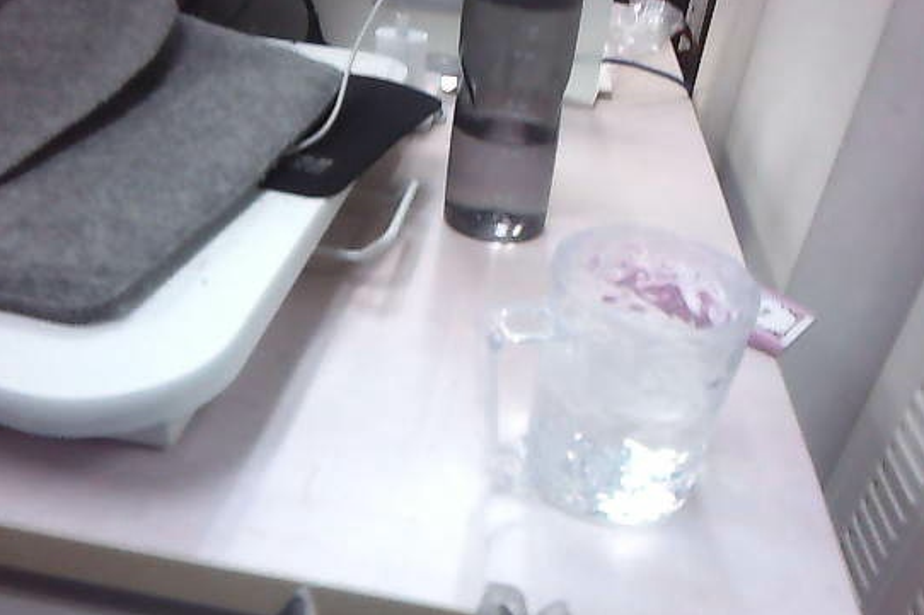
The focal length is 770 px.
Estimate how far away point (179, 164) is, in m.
0.390
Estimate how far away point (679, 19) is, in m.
1.135
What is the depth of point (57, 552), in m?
0.291
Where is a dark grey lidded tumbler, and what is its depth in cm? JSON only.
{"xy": [508, 79], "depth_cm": 46.5}
